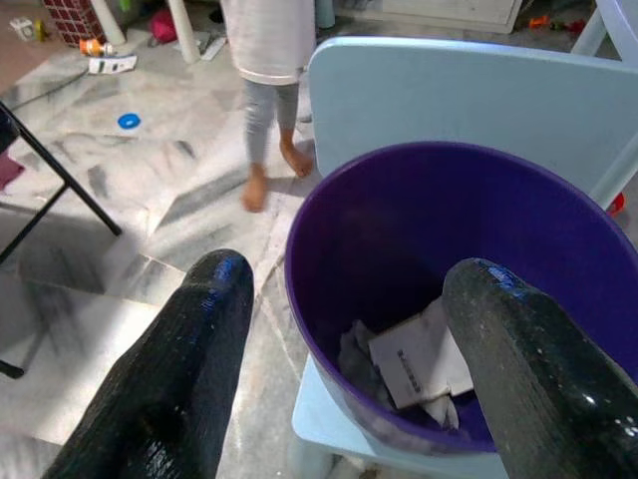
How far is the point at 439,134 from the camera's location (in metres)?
0.48

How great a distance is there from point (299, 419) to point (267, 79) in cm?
81.1

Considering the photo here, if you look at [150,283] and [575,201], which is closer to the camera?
[575,201]

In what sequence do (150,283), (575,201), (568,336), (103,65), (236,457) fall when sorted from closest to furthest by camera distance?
1. (568,336)
2. (575,201)
3. (236,457)
4. (150,283)
5. (103,65)

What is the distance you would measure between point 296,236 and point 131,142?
1.20 m

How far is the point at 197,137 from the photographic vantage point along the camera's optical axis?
52.58 inches

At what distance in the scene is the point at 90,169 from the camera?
125.0 cm

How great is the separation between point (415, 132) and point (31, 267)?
1028 mm

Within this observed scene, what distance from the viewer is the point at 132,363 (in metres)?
0.06

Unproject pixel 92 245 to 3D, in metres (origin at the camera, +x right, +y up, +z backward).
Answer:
(-0.605, -0.024, -1.067)

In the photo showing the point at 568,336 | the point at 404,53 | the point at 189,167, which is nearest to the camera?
the point at 568,336

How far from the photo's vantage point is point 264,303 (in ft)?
3.11

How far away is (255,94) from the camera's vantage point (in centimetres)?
106.4

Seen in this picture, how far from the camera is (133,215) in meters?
1.13

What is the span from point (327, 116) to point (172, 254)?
0.70m

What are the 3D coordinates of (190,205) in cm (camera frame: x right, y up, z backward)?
(-37.0, 9.1, -114.9)

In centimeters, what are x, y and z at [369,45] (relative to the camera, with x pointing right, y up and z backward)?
(5.1, 20.5, -43.2)

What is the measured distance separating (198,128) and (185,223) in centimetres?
41.8

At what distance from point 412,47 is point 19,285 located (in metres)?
1.07

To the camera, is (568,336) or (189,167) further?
(189,167)

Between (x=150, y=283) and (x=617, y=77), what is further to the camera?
(x=150, y=283)

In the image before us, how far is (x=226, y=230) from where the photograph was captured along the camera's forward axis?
1.09 metres

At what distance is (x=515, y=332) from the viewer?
69 millimetres
